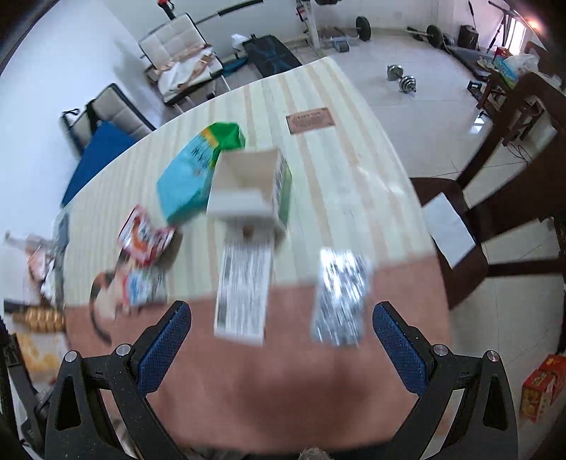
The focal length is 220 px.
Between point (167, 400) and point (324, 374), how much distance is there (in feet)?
0.869

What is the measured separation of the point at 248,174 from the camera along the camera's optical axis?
21.9 cm

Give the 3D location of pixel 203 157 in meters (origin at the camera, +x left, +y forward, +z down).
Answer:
(0.114, 0.292, -0.118)

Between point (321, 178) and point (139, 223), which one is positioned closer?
point (321, 178)

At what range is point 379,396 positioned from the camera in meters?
0.188

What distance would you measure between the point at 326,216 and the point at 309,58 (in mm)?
1849

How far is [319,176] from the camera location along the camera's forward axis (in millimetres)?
277

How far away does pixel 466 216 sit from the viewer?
481 millimetres

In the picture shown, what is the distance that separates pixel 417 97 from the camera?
3.444 ft

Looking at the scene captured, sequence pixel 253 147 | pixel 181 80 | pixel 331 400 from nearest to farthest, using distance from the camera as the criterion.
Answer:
pixel 331 400 < pixel 253 147 < pixel 181 80

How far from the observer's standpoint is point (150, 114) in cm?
136.1

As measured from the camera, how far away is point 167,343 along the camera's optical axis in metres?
0.077

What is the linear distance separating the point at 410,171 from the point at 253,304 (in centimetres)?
107.5

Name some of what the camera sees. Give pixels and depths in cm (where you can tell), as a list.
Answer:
- padded seat (177, 53)
- open white box (247, 190): 21.6 cm
- silvery wrapper (339, 297): 23.2 cm
- dark wooden chair (470, 212)
- cloth (290, 386): 21.8 cm
- printed paper strip (244, 294): 26.1 cm

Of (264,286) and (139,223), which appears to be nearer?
(264,286)

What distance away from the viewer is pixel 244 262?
272 mm

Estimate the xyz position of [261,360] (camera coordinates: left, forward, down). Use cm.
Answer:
(2.5, 23.5, 15.0)

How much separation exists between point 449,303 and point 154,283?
67.1cm
